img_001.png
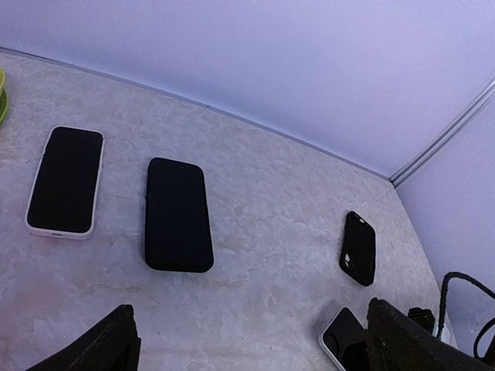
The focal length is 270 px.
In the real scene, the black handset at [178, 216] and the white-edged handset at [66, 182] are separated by 14 cm, point to point.
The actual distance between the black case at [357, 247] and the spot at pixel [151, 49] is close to 51 cm.
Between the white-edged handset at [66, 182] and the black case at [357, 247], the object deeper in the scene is the black case.
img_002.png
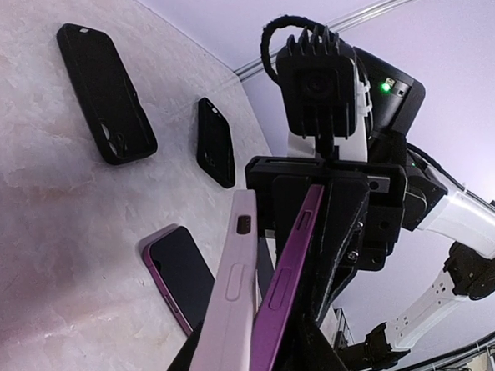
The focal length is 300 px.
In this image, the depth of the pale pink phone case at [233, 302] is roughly 8 cm.
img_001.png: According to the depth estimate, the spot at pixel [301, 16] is 41 cm from the camera.
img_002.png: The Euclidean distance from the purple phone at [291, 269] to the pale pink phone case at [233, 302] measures 2 cm.
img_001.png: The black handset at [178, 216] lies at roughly 31 cm from the camera.
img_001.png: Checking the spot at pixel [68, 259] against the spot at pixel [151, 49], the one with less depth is the spot at pixel [68, 259].
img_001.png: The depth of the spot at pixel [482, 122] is 58 cm.
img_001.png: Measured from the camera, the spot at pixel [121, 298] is 23 cm away.
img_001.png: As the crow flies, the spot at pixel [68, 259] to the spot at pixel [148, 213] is 10 cm.
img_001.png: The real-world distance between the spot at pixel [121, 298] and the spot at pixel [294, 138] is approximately 52 cm.
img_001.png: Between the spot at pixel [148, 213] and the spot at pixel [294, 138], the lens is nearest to the spot at pixel [148, 213].
